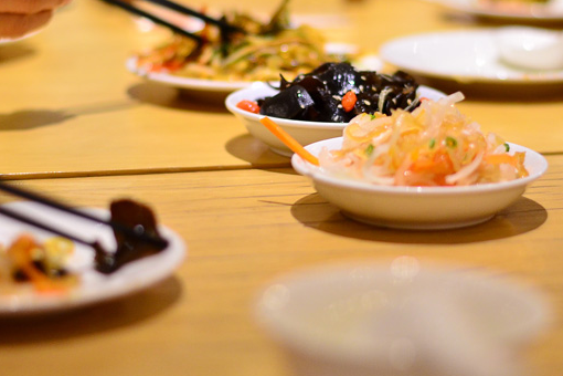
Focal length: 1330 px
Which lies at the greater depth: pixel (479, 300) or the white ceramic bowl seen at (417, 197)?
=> The white ceramic bowl seen at (417, 197)
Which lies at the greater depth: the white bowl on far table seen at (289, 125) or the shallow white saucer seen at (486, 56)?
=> The shallow white saucer
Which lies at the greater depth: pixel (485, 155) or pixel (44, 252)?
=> Pixel (485, 155)
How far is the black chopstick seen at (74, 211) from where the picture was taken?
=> 56.4 centimetres
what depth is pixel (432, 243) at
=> 61.5 centimetres
